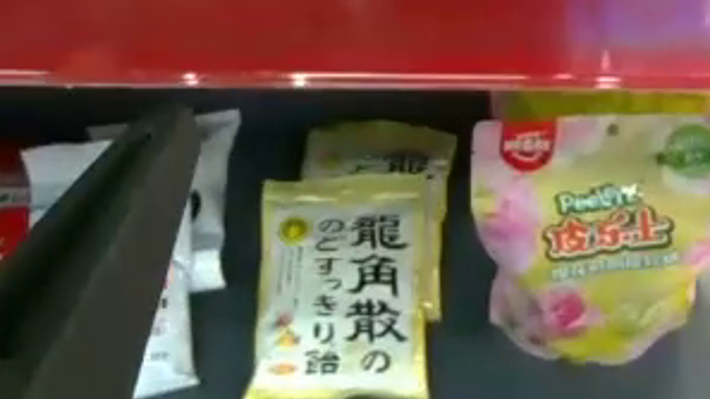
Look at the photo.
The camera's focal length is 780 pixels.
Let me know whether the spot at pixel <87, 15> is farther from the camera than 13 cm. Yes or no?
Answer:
yes
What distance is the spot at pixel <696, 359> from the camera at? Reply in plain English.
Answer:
Somewhere near 57.9 cm.
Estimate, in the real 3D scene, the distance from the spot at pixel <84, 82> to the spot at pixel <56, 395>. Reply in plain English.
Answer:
17.7 cm
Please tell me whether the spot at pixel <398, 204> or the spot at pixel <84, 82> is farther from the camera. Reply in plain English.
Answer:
The spot at pixel <398, 204> is farther.
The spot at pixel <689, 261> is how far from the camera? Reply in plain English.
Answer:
It's 50.0 cm away.
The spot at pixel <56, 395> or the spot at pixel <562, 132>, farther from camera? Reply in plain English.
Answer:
The spot at pixel <562, 132> is deeper.
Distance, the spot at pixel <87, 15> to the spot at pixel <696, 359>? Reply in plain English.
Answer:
51.4 cm or so.
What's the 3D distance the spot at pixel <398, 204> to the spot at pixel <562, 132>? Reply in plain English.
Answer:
About 19.5 cm.
